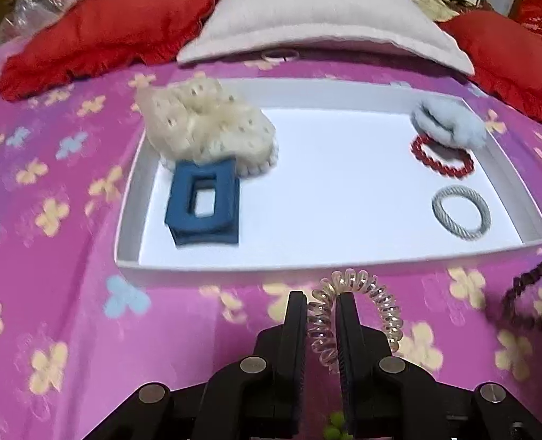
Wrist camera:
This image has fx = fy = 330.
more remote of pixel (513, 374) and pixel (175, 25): pixel (175, 25)
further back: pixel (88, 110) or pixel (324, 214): pixel (88, 110)
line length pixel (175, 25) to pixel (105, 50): 0.109 metres
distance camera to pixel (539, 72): 0.375 metres
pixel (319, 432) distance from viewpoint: 0.157 metres
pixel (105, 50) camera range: 0.387 metres
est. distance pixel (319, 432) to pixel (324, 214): 0.156 metres
